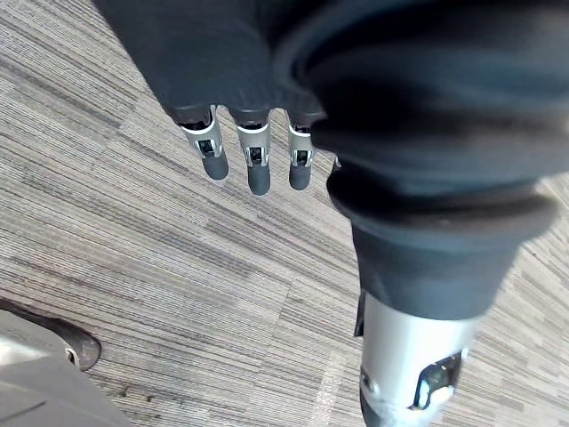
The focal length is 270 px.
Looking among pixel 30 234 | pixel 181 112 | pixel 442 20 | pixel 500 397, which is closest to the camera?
pixel 442 20

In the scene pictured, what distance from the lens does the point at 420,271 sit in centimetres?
6.3

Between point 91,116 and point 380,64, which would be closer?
point 380,64

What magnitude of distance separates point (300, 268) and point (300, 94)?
561mm

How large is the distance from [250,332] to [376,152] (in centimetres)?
57.3

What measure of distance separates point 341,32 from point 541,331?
162.3 centimetres

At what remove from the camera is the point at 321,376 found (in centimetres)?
63.0

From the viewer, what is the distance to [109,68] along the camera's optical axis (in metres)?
0.478

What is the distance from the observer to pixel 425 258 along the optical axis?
0.198 ft

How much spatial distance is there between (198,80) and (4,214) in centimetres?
53.0

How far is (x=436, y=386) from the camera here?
0.080 m

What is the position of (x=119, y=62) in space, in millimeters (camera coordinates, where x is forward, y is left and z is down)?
(485, 316, -293)

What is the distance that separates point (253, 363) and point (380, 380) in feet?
1.773

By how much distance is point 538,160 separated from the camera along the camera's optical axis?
4.9 cm

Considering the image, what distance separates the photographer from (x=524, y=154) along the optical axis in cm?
4.8

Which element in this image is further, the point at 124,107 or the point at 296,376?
the point at 296,376

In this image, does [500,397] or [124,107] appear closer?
[124,107]

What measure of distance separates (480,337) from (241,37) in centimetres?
117.0

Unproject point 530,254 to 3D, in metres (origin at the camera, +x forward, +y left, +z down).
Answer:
(1.167, -1.042, 0.139)

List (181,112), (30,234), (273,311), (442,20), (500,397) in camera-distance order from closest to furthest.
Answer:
(442,20), (181,112), (30,234), (273,311), (500,397)

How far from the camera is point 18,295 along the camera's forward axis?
0.405m

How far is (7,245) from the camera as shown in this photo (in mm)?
404

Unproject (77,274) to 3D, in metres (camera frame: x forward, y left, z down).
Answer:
(0.442, 0.356, 0.085)
